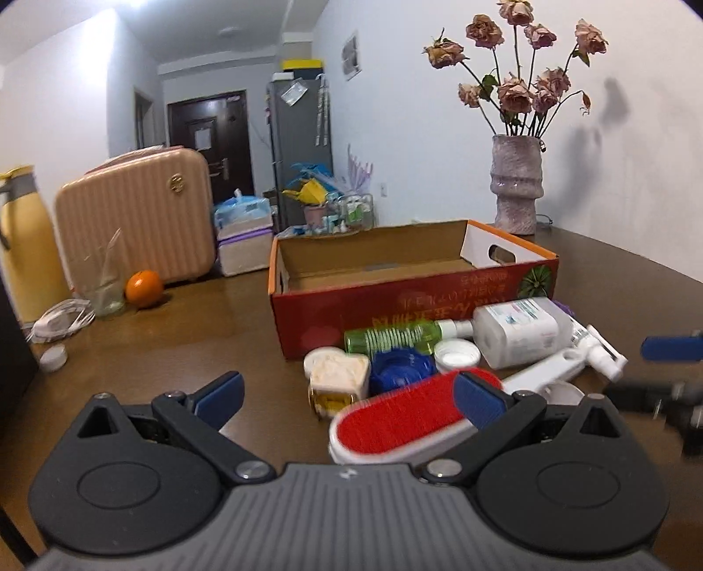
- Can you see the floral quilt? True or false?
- false
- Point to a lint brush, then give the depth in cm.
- (391,424), 18.5 cm
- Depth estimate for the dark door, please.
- 391.3 cm from the camera.
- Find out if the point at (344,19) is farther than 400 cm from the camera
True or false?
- false
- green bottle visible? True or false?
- true
